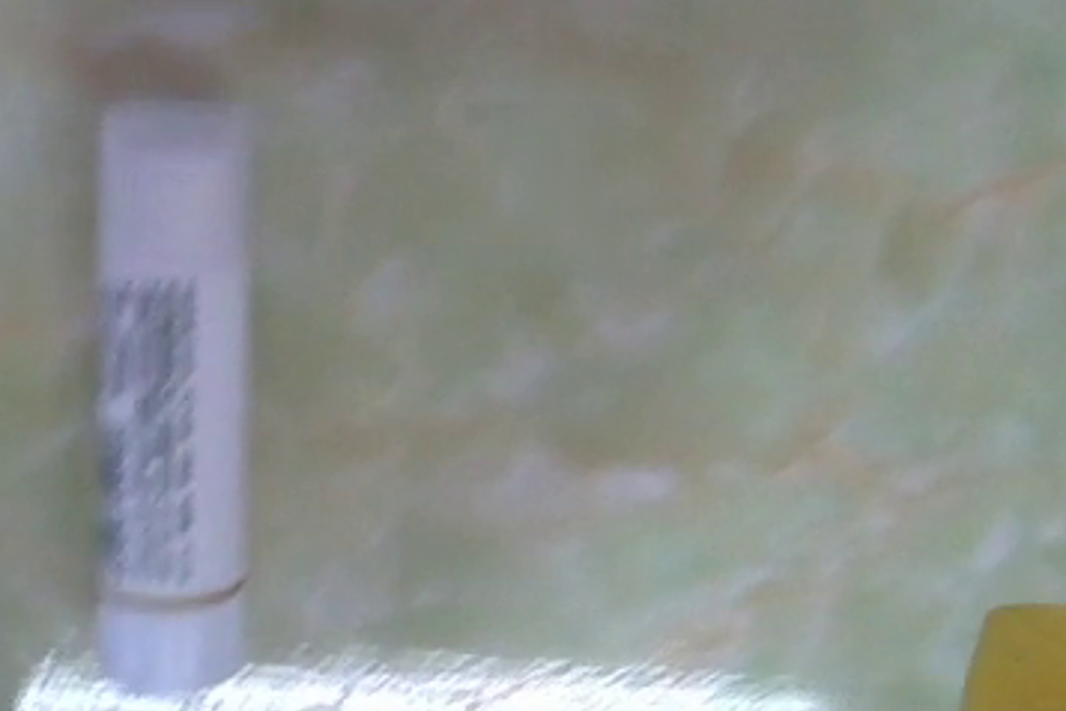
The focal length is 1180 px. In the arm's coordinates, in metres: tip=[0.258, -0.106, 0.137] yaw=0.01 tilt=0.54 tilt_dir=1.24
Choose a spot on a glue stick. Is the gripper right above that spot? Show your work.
Glue stick: at (171, 407)
Where the gripper would land: (260, 388)
Gap right in the image ≈ -0.015 m
Gap up in the image ≈ -0.002 m
Image right, in the arm's axes = (cos(yaw), sin(yaw)) = (cos(0.01), sin(0.01)) = (1.000, 0.010)
Image up, in the arm's axes = (-sin(yaw), cos(yaw)) = (-0.010, 1.000)
Move = gap right × image right + gap up × image up = -0.015 × (1.000, 0.010) + (-0.002) × (-0.010, 1.000) = (-0.015, -0.002) m
Goal = tip + move = (0.258, -0.106) + (-0.015, -0.002) = (0.243, -0.108) m
Length of the move = √((-0.015)² + (-0.002)²) = 0.015 m
Lined up (within 0.02 m)? 0.015 < 0.02, so yes
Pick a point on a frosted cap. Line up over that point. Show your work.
Frosted cap: at (159, 652)
Where the gripper would land: (260, 388)
Gap right in the image ≈ -0.017 m
Gap up in the image ≈ -0.044 m
Image right, in the arm's axes = (cos(yaw), sin(yaw)) = (cos(0.01), sin(0.01)) = (1.000, 0.010)
Image up, in the arm's axes = (-sin(yaw), cos(yaw)) = (-0.010, 1.000)
Move = gap right × image right + gap up × image up = -0.017 × (1.000, 0.010) + (-0.044) × (-0.010, 1.000) = (-0.017, -0.044) m
Goal = tip + move = (0.258, -0.106) + (-0.017, -0.044) = (0.241, -0.150) m
Length of the move = √((-0.017)² + (-0.044)²) = 0.047 m
Lined up before moving (within 0.02 m)? 0.047 ≥ 0.02, so no
